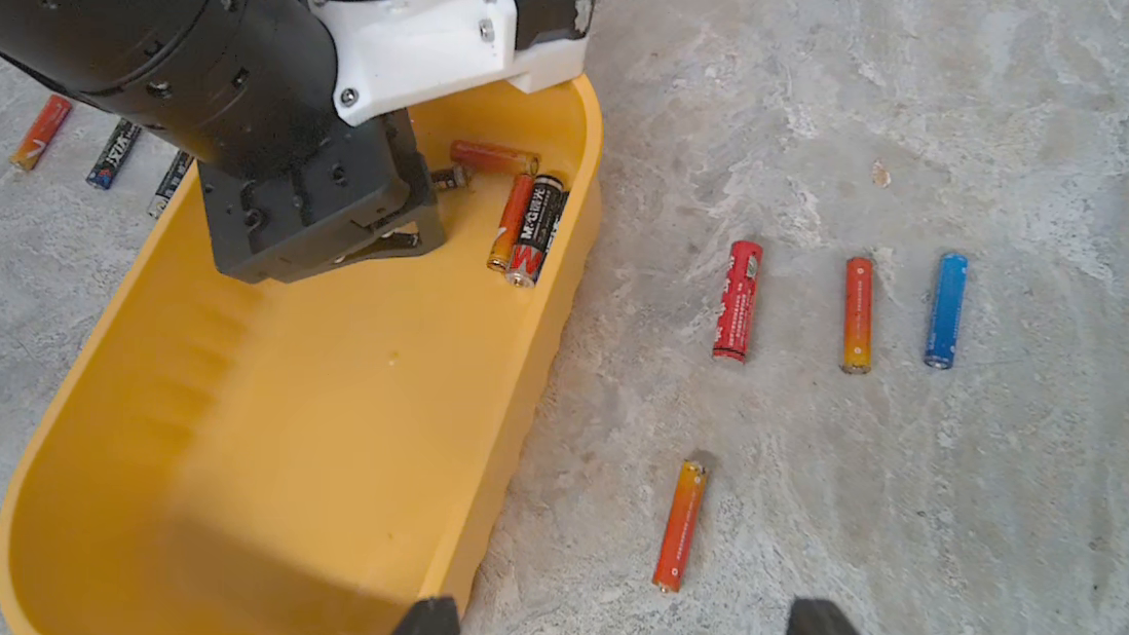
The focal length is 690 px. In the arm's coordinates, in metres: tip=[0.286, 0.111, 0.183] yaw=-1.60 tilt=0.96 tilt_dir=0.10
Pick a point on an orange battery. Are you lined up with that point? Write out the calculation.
Orange battery: at (686, 502)
Going straight down, the gripper lands at: (707, 631)
Gap right in the picture: about -0.005 m
Gap up in the picture: about 0.039 m
Picture right, in the arm's axes = (cos(yaw), sin(yaw)) = (cos(-1.60), sin(-1.60)) = (-0.029, -1.000)
Picture up, in the arm's axes = (-sin(yaw), cos(yaw)) = (1.000, -0.029)
Move = gap right * picture right + gap up * picture up = -0.005 * (-0.029, -1.000) + 0.039 * (1.000, -0.029) = (0.039, 0.004) m
New position = tip + move = (0.286, 0.111) + (0.039, 0.004) = (0.325, 0.115) m
Length of the move = sqrt(0.039^2 + 0.004^2) = 0.039 m
Lined up (within 0.02 m)? 0.039 >= 0.02, so no
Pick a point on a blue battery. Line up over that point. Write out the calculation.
Blue battery: at (947, 310)
Going straight down, the gripper lands at: (707, 631)
Gap right in the picture: about 0.099 m
Gap up in the picture: about 0.104 m
Picture right, in the arm's axes = (cos(yaw), sin(yaw)) = (cos(-1.60), sin(-1.60)) = (-0.029, -1.000)
Picture up, in the arm's axes = (-sin(yaw), cos(yaw)) = (1.000, -0.029)
Move = gap right * picture right + gap up * picture up = 0.099 * (-0.029, -1.000) + 0.104 * (1.000, -0.029) = (0.101, -0.102) m
New position = tip + move = (0.286, 0.111) + (0.101, -0.102) = (0.387, 0.009) m
Length of the move = sqrt(0.101^2 + (-0.102)^2) = 0.144 m
Already lined up (within 0.02 m)? 0.144 >= 0.02, so no
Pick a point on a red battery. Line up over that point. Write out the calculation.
Red battery: at (742, 281)
Going straight down, the gripper lands at: (707, 631)
Gap right in the picture: about 0.021 m
Gap up in the picture: about 0.119 m
Picture right, in the arm's axes = (cos(yaw), sin(yaw)) = (cos(-1.60), sin(-1.60)) = (-0.029, -1.000)
Picture up, in the arm's axes = (-sin(yaw), cos(yaw)) = (1.000, -0.029)
Move = gap right * picture right + gap up * picture up = 0.021 * (-0.029, -1.000) + 0.119 * (1.000, -0.029) = (0.118, -0.024) m
New position = tip + move = (0.286, 0.111) + (0.118, -0.024) = (0.404, 0.087) m
Length of the move = sqrt(0.118^2 + (-0.024)^2) = 0.120 m
Already lined up (within 0.02 m)? 0.120 >= 0.02, so no
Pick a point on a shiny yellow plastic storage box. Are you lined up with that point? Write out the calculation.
Shiny yellow plastic storage box: at (262, 477)
Going straight down, the gripper lands at: (707, 631)
Gap right in the picture: about -0.189 m
Gap up in the picture: about 0.053 m
Picture right, in the arm's axes = (cos(yaw), sin(yaw)) = (cos(-1.60), sin(-1.60)) = (-0.029, -1.000)
Picture up, in the arm's axes = (-sin(yaw), cos(yaw)) = (1.000, -0.029)
Move = gap right * picture right + gap up * picture up = -0.189 * (-0.029, -1.000) + 0.053 * (1.000, -0.029) = (0.058, 0.187) m
New position = tip + move = (0.286, 0.111) + (0.058, 0.187) = (0.344, 0.298) m
Length of the move = sqrt(0.058^2 + 0.187^2) = 0.196 m
Lined up (within 0.02 m)? 0.196 >= 0.02, so no
